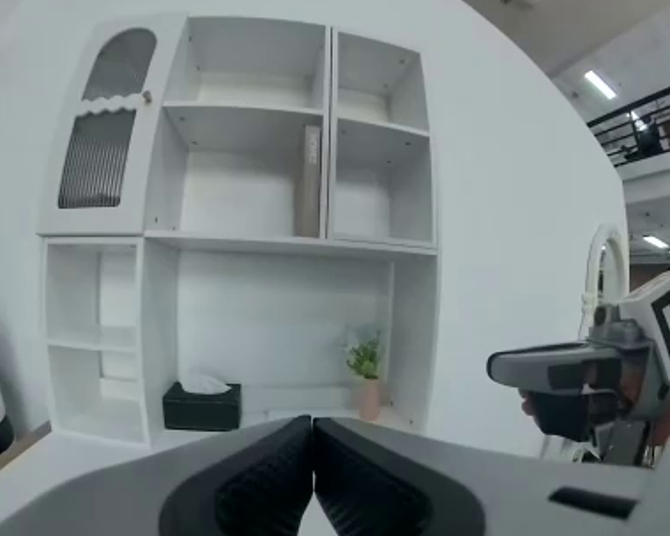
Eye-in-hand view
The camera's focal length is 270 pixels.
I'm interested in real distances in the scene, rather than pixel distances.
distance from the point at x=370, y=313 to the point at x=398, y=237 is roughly 0.259 m
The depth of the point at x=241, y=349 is 0.753 m.
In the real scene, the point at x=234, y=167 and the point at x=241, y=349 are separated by 0.566 m, point to point.
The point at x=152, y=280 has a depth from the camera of 0.536 m.
